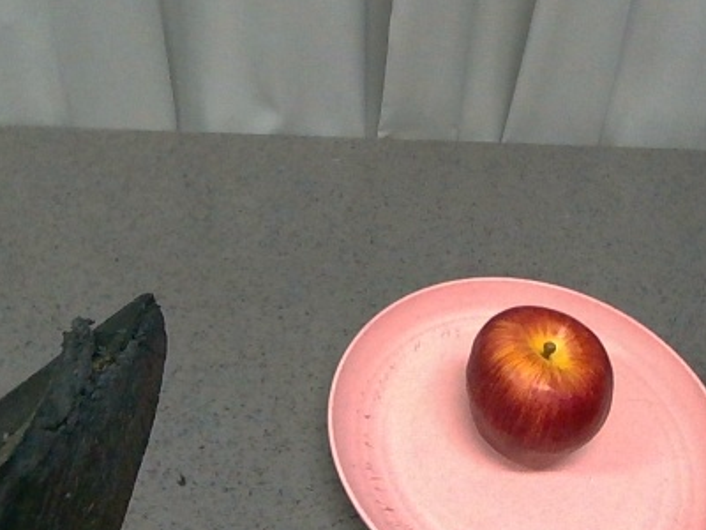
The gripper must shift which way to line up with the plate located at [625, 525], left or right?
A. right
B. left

A.

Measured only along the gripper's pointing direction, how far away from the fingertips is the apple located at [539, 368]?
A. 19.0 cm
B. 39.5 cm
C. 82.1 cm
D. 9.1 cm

A.

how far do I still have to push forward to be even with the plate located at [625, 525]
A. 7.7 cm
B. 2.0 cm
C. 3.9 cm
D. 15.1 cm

D.

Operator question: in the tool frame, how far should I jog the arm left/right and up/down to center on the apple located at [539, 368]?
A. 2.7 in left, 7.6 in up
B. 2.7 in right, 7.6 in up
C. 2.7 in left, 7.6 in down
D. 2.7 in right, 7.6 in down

D.

